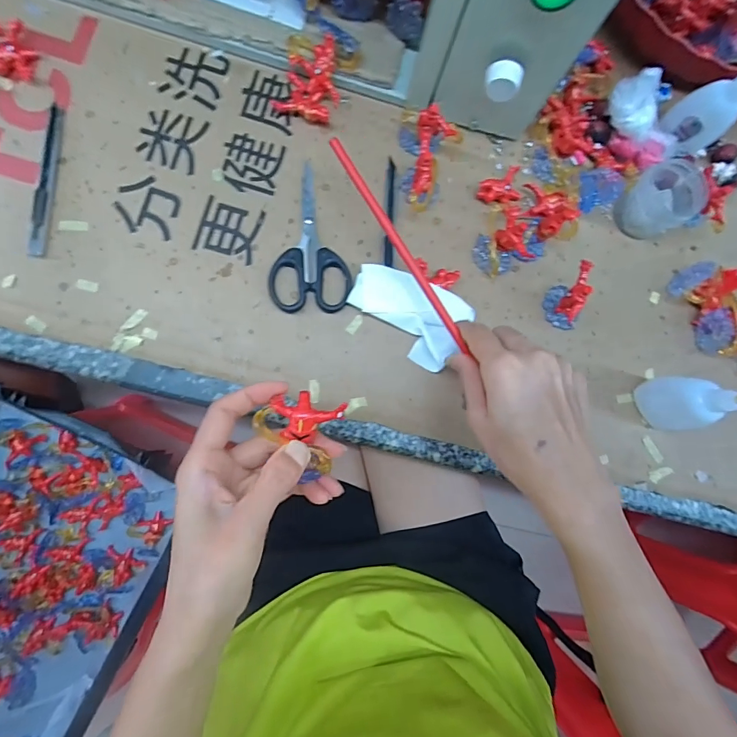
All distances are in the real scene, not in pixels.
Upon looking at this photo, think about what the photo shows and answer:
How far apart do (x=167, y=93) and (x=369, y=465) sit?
1.353ft

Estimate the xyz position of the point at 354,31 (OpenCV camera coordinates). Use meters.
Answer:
(-0.012, -0.292, 0.370)

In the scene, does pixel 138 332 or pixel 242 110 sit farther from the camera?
pixel 242 110

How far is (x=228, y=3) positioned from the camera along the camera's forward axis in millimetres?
357

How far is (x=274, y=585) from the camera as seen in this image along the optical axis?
0.488 metres

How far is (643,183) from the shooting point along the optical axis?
0.367 metres

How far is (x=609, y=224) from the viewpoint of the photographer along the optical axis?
0.397 m

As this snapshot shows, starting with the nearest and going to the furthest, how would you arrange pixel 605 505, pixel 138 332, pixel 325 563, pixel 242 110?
pixel 605 505 → pixel 138 332 → pixel 242 110 → pixel 325 563

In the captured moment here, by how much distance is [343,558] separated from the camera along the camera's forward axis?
501 millimetres

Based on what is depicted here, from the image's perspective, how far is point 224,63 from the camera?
36.8cm

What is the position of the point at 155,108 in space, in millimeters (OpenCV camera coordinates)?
(-178, -217, 356)

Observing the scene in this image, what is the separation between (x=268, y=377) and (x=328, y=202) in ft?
0.518

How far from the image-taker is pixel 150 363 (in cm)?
33.8

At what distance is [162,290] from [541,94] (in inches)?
13.25

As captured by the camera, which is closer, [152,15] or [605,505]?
[605,505]

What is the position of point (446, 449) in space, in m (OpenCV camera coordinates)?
(0.066, 0.068, 0.360)

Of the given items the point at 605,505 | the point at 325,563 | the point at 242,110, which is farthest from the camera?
the point at 325,563

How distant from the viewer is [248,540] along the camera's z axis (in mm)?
221

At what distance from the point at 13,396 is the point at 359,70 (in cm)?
48.1

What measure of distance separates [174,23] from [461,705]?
1.826ft

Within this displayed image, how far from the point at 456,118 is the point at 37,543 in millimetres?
662

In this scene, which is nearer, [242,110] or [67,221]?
[67,221]

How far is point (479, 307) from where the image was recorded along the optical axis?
0.368 meters
